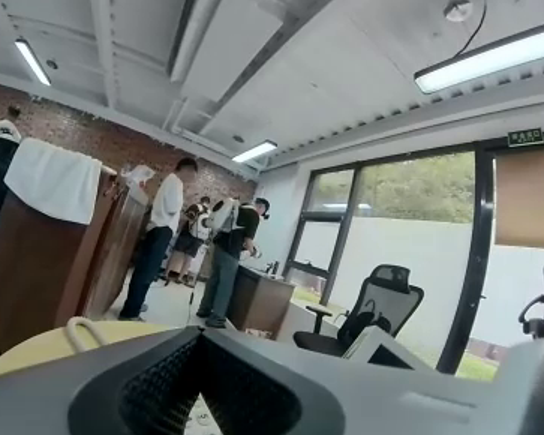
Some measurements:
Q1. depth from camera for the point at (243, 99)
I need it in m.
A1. 2.921

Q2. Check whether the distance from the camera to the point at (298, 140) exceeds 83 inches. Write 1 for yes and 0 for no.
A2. 1

